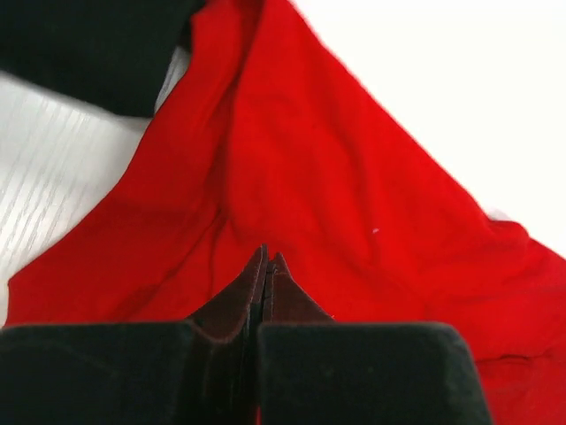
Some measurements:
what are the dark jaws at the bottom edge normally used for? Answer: they're used for gripping and picking things up.
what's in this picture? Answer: a crumpled red cloth lies on a pale surface, with dark gripper fingers at the bottom and a black shape in the top left corner.
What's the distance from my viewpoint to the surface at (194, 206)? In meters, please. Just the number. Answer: 0.18
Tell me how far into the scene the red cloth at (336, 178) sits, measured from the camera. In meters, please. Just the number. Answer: 0.21
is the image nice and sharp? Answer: no, it looks a bit soft and blurry.
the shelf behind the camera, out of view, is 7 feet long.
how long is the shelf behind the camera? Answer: it's 7 feet long.
